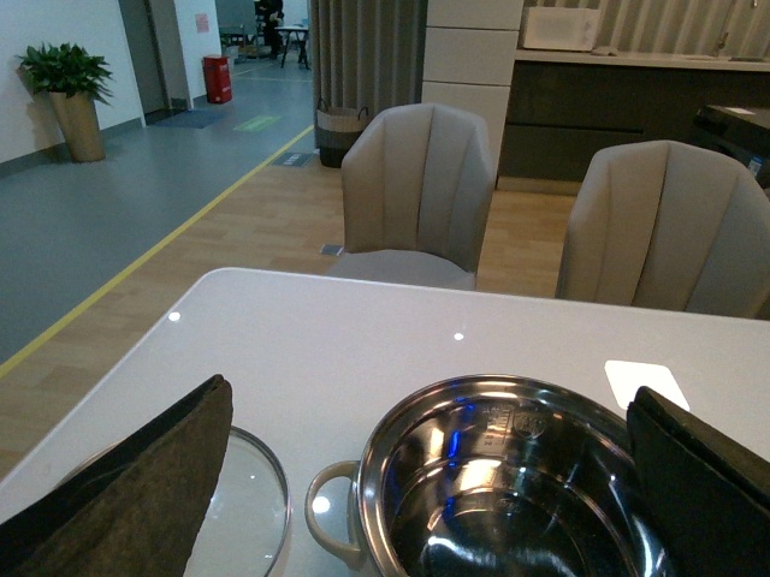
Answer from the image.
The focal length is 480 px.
Operator: Relative move from jaws to the pot at (487, 475)?
Robot: 3.3 inches to the right, then 11.1 inches down, then 8.3 inches forward
